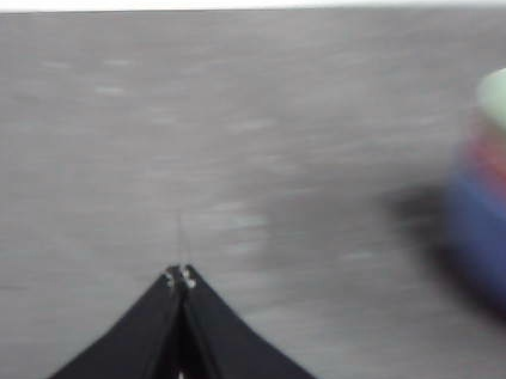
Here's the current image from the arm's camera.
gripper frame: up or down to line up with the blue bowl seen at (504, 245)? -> Down
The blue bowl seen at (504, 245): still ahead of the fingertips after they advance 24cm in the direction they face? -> No
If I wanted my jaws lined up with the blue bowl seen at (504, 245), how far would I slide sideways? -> Right by 15.6cm
